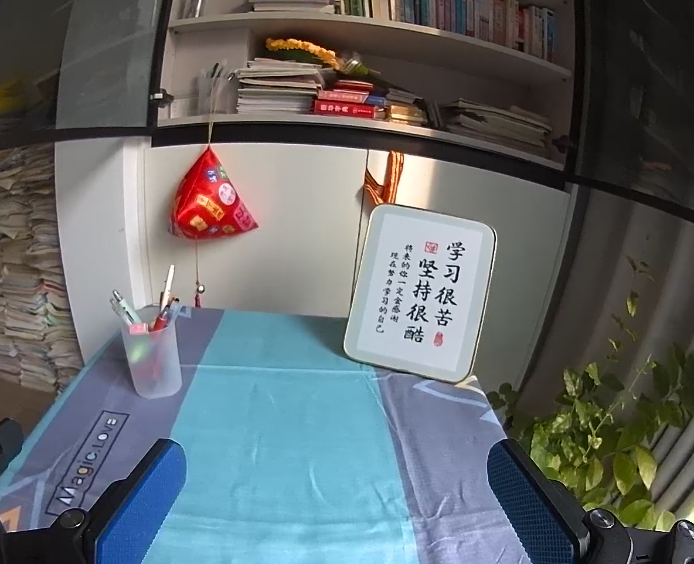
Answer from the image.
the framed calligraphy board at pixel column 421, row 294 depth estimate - 51.4 cm
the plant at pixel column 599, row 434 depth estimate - 48.3 cm
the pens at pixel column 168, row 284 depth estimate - 40.0 cm
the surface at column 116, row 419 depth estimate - 33.9 cm
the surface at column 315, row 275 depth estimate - 84.5 cm
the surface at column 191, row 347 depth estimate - 50.8 cm
